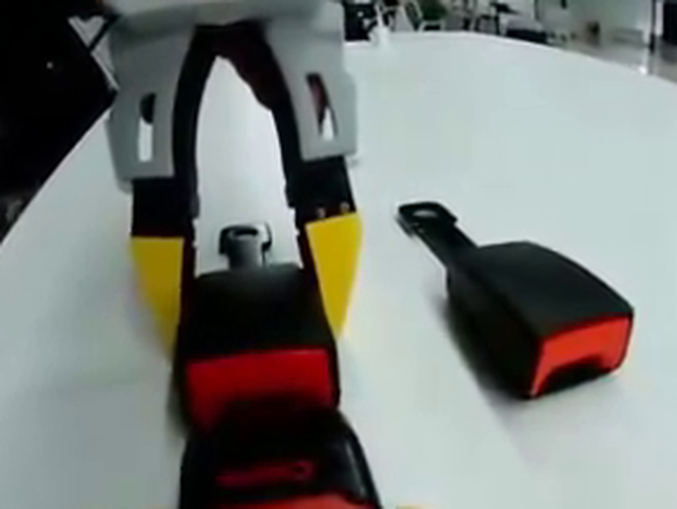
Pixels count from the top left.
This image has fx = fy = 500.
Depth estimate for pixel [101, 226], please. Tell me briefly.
The distance between the lens and pixel [101, 226] is 307 mm.

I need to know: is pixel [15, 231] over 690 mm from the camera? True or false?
false

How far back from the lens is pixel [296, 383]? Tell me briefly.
The range from the camera to pixel [296, 383] is 141 mm.

